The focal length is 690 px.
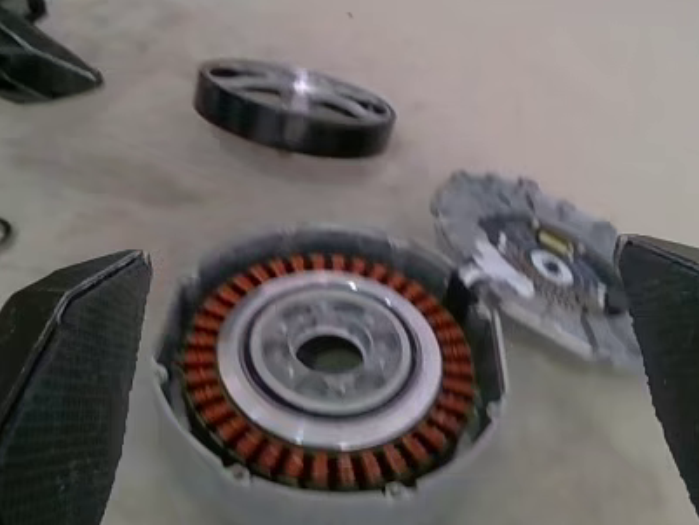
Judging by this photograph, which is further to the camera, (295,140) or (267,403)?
(295,140)

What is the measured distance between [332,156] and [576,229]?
78 mm

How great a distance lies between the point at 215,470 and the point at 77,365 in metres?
0.06

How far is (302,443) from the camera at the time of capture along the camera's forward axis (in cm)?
13.5

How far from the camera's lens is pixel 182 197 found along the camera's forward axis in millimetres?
216

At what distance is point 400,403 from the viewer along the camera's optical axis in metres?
0.14

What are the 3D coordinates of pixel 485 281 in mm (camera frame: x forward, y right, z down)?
(167, 33, 5)

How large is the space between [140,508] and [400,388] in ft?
0.19

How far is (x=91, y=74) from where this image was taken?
0.16 metres

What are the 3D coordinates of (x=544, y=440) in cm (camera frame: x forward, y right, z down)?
(16.6, 4.6, 4.2)

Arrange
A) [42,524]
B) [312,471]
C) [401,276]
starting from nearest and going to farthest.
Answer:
[42,524] < [312,471] < [401,276]

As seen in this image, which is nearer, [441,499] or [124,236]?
[441,499]

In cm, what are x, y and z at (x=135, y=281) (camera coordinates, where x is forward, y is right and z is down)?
(9.4, -2.9, 0.3)

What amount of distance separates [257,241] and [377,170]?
81 mm

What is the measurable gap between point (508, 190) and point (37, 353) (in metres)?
0.17

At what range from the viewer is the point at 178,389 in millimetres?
145

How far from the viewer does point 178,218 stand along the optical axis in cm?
20.8

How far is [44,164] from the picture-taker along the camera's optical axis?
22.0 centimetres

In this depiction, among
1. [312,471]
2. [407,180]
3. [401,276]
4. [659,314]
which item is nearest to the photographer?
[659,314]

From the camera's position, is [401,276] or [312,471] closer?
[312,471]

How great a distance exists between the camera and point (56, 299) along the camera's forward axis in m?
0.07

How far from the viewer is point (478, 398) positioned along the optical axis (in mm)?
155
